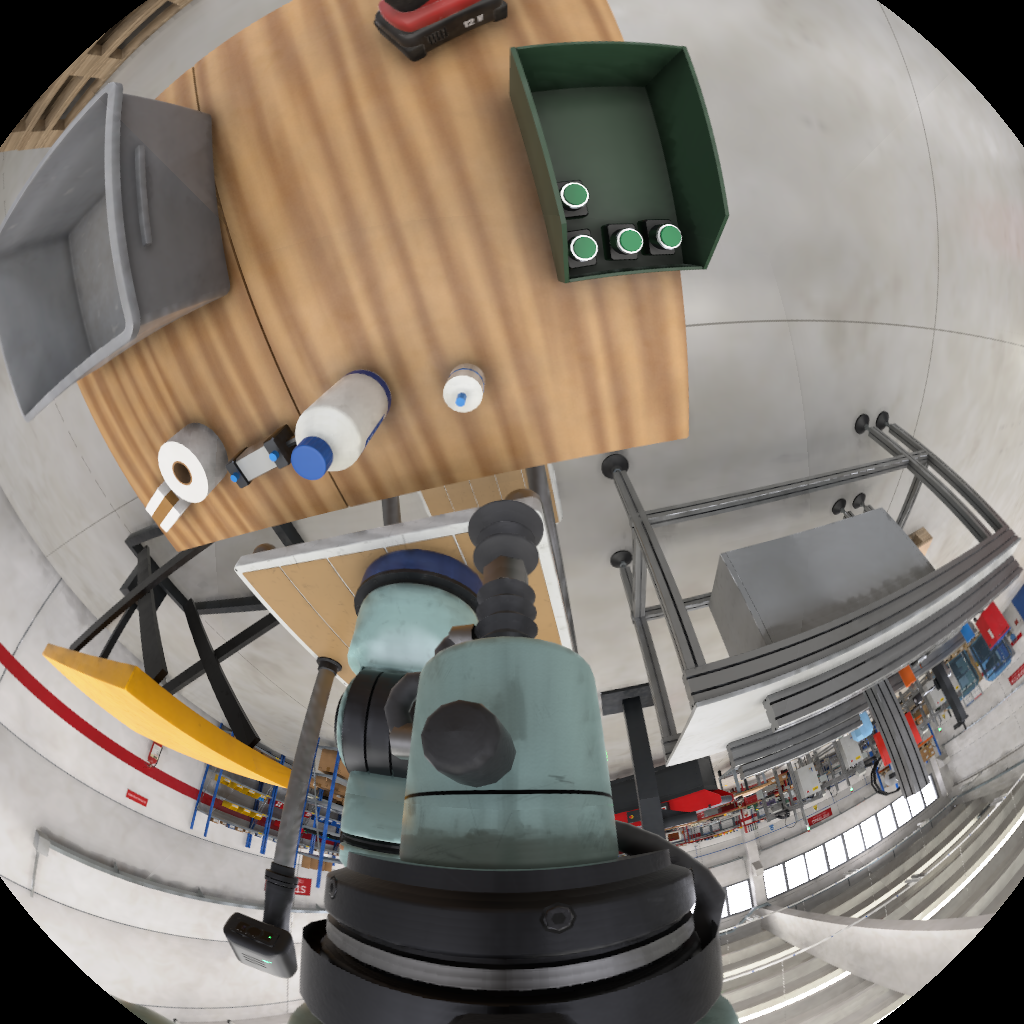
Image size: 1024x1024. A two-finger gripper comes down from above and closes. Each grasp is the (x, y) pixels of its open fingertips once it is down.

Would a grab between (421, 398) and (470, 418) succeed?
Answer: No

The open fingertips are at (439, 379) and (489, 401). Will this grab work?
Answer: Yes

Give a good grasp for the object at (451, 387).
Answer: [[436, 383], [491, 399]]

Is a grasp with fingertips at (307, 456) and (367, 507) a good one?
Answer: No

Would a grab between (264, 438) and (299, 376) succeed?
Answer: No

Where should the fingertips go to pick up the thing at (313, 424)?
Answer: [[289, 422], [347, 477]]

